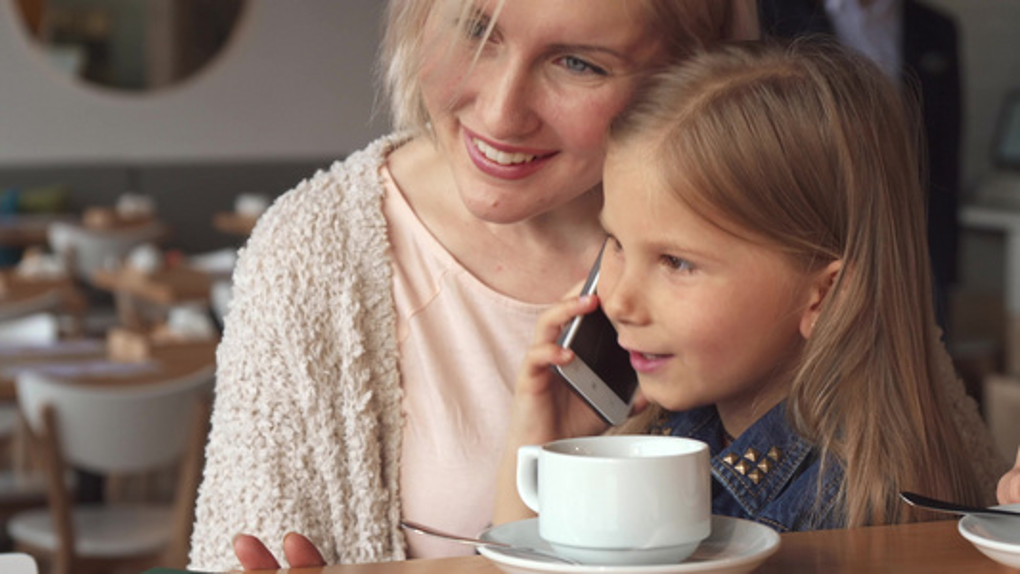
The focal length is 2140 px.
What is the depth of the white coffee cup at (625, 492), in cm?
111.5
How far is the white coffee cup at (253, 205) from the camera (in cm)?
749.3
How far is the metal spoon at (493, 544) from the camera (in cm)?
114.2
